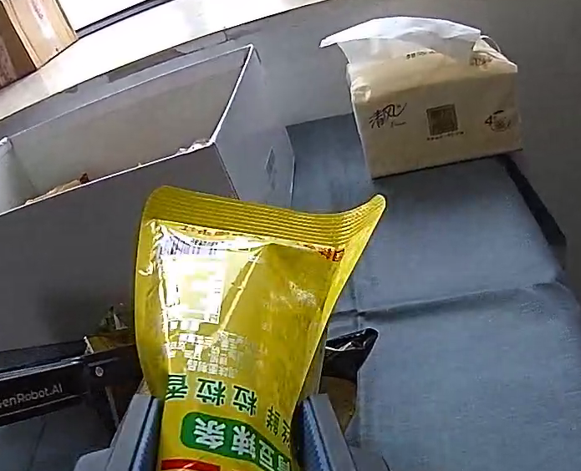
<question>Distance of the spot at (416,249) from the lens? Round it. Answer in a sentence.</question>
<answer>I'd say 34 centimetres.</answer>
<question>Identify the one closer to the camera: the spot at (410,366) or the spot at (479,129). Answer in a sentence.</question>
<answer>The spot at (410,366) is nearer.</answer>
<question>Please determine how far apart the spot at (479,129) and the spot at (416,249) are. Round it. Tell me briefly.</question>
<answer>Roughly 12 centimetres.</answer>
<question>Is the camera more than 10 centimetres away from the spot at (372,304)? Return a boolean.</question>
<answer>true</answer>
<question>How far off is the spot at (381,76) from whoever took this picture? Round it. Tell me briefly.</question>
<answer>Looks like 39 centimetres.</answer>
